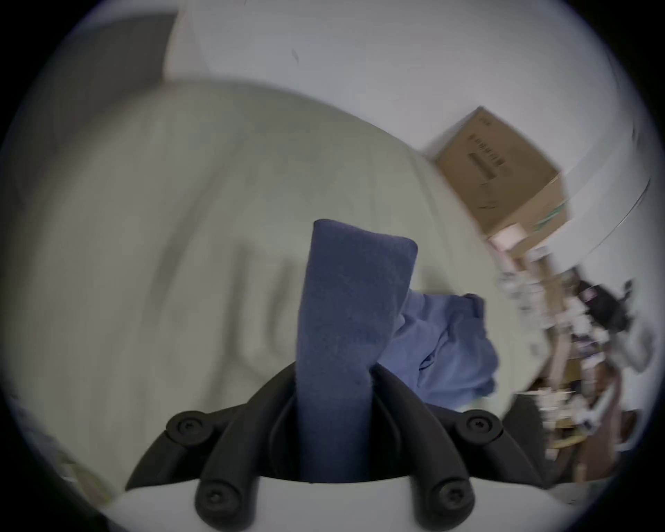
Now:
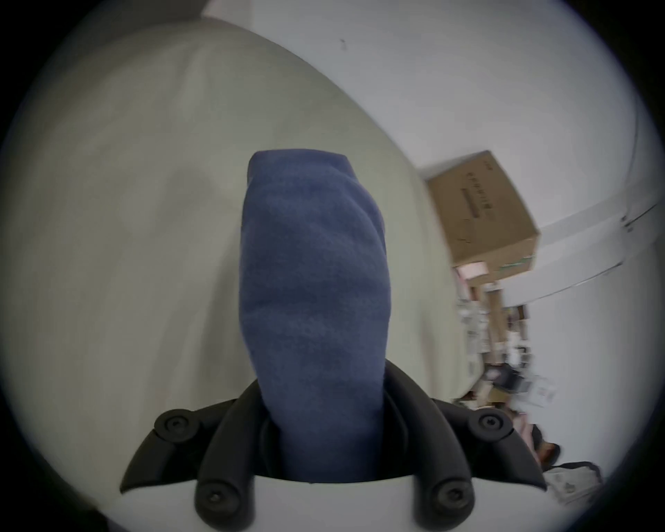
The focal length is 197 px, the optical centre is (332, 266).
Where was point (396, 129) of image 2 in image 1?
[379, 118]
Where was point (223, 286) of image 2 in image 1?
[162, 285]
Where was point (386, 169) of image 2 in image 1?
[371, 153]
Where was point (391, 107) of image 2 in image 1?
[365, 99]
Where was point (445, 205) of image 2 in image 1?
[458, 178]
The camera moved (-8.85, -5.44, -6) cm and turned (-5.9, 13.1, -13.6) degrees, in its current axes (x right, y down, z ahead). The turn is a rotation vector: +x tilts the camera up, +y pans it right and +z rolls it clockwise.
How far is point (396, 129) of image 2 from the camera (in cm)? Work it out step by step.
Same point in image 1: (379, 118)
Lens distortion: too large to triangulate
Depth by eye ≈ 80.8 cm
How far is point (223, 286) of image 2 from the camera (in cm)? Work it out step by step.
Same point in image 1: (162, 285)
Lens distortion: too large to triangulate
Depth by eye ≈ 15.9 cm
